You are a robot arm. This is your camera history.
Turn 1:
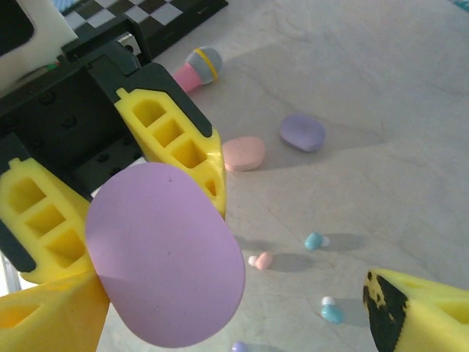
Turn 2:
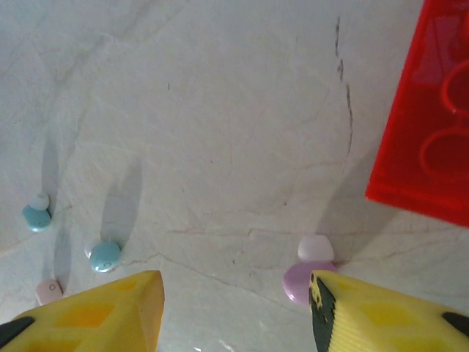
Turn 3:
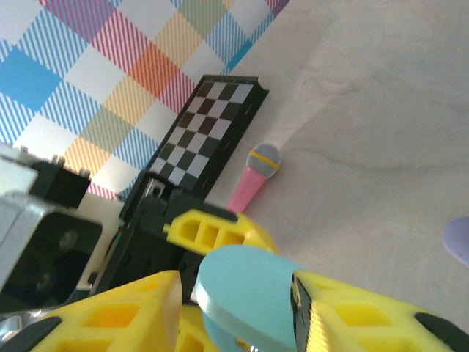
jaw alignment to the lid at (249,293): Right by 0.2 in, then down by 0.3 in.
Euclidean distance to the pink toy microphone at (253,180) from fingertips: 13.8 in.
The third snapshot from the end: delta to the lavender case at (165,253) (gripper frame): Left by 0.8 in, then up by 0.6 in, then back by 0.1 in.
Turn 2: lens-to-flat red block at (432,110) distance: 2.7 in.
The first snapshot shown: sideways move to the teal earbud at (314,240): Right by 3.6 in.
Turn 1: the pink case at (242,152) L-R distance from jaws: Right by 0.5 in.
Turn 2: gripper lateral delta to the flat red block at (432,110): Right by 1.9 in.
